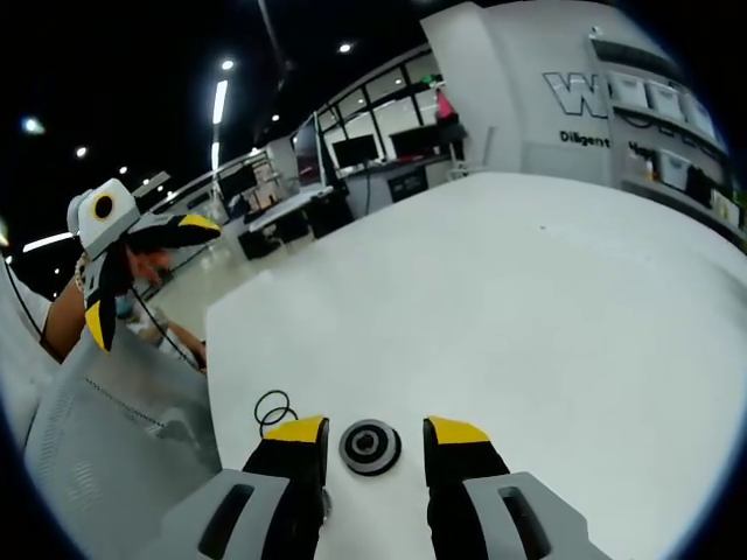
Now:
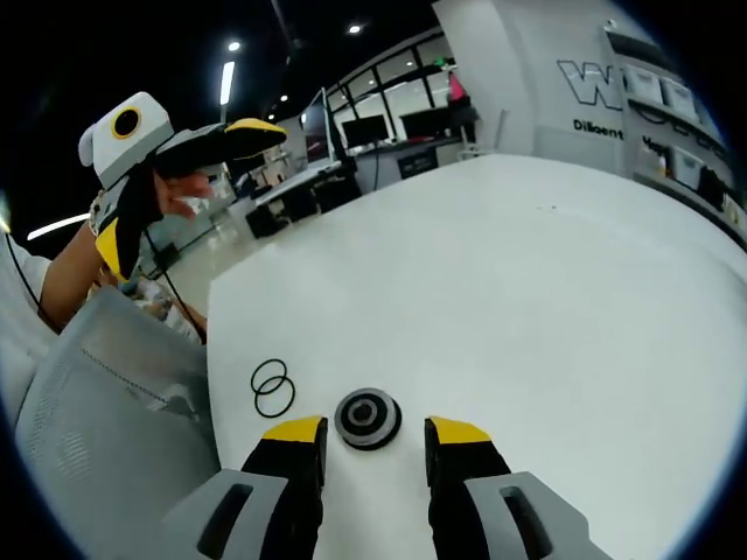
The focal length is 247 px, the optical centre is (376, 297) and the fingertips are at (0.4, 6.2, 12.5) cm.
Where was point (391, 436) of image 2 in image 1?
[392, 463]
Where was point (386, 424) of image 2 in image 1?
[388, 452]
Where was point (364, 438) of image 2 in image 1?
[367, 465]
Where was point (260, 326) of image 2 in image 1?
[258, 352]
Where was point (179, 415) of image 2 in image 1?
[180, 442]
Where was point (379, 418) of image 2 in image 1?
[381, 447]
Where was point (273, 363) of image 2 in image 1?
[275, 394]
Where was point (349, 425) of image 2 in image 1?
[353, 453]
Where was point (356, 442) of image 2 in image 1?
[360, 469]
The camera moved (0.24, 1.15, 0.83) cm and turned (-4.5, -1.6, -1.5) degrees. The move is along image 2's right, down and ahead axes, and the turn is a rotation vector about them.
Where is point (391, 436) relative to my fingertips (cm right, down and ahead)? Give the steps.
In image 1: (392, 463)
Lens distortion: too large to triangulate
Estimated depth ≈ 13.6 cm
Right of the camera ≈ 0.9 cm
Down from the camera ≈ 8.6 cm
Offset = (right, down, depth) - fingertips = (0.9, 8.6, 13.6) - (0.4, 6.2, 12.5) = (0.5, 2.4, 1.1) cm
Between the fingers? no
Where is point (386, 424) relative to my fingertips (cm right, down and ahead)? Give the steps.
In image 1: (388, 452)
Lens distortion: too large to triangulate
Estimated depth ≈ 13.5 cm
Right of the camera ≈ 0.6 cm
Down from the camera ≈ 7.6 cm
Offset = (right, down, depth) - fingertips = (0.6, 7.6, 13.5) - (0.4, 6.2, 12.5) = (0.2, 1.4, 1.0) cm
Between the fingers? maybe
